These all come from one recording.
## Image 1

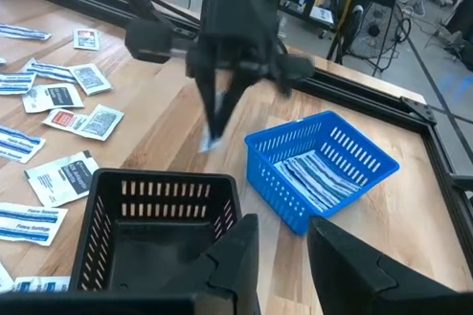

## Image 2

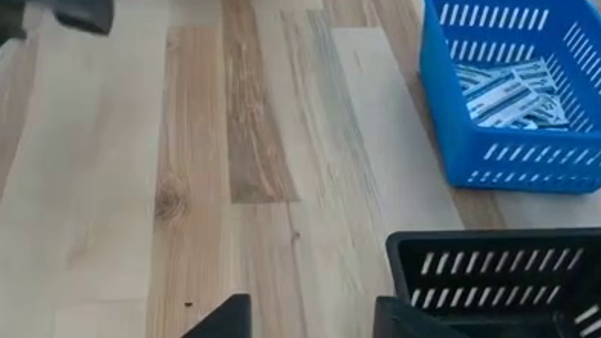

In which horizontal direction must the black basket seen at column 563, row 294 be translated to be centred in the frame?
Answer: left
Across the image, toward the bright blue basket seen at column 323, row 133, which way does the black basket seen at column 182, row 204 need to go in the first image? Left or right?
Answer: right
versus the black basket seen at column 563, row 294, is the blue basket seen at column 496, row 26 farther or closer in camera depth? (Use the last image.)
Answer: farther
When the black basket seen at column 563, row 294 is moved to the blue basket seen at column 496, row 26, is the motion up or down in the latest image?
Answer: up
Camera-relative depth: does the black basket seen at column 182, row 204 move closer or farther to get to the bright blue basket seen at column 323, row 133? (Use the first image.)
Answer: farther
